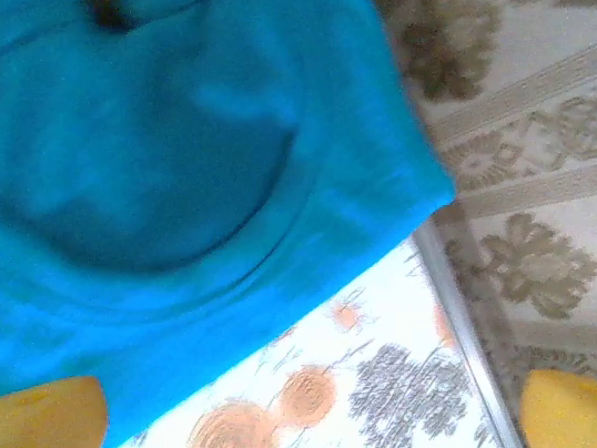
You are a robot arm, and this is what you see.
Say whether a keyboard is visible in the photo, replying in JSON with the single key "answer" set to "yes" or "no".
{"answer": "no"}
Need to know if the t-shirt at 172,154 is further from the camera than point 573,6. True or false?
false
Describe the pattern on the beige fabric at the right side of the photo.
It has brownish floral motifs and decorative stripes.
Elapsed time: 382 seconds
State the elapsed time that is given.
The elapsed time is 382 seconds.
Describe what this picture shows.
A bright blue piece of clothing or cloth with a curved seam lies on a white surface with orange and grey patterns, beside a beige and brown patterned fabric, with yellow gripper tips at the lower corners.
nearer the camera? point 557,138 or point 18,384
point 18,384
